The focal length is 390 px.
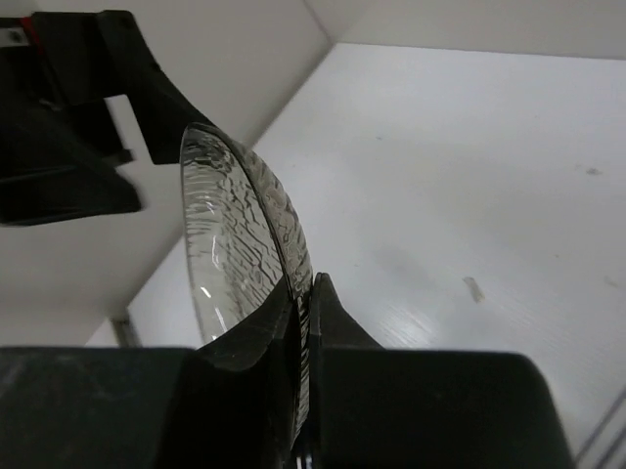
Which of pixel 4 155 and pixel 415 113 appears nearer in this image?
pixel 4 155

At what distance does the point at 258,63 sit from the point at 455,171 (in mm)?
467

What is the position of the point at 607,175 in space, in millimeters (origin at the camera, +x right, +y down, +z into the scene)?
(282, -55, 373)

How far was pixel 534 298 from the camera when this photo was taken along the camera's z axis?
0.357 meters

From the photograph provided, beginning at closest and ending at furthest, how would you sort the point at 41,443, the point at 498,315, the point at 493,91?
the point at 41,443 → the point at 498,315 → the point at 493,91

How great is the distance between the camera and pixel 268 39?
0.736 metres

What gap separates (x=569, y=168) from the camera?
0.398m

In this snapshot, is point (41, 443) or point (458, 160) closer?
point (41, 443)

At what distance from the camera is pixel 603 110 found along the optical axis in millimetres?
407

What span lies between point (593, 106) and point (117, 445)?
0.522 metres

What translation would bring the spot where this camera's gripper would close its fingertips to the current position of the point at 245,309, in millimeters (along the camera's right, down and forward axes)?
(-33, 20, 46)

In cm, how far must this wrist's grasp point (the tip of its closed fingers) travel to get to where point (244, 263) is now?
5.3

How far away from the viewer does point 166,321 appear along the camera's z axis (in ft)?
2.182

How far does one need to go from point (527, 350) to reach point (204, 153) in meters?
0.320

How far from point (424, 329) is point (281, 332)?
1.139 ft

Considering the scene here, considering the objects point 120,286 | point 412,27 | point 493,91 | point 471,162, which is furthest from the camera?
point 120,286

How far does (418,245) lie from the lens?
0.456 metres

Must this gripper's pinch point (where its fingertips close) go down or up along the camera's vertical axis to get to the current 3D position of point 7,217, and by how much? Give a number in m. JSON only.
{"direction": "up", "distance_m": 0.026}

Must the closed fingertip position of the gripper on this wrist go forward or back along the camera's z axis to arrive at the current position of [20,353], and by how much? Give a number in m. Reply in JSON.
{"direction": "back", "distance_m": 0.116}

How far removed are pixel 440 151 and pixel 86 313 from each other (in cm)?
70.5

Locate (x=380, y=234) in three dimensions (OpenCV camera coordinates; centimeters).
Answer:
(7.6, 0.4, 49.6)

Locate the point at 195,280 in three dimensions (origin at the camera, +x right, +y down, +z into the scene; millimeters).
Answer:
(-73, 29, 222)

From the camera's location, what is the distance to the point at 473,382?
0.104 ft

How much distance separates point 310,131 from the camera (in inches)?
27.55

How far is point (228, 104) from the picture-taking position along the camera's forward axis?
0.740 meters

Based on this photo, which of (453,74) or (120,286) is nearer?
(453,74)

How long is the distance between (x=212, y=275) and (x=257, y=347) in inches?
5.58
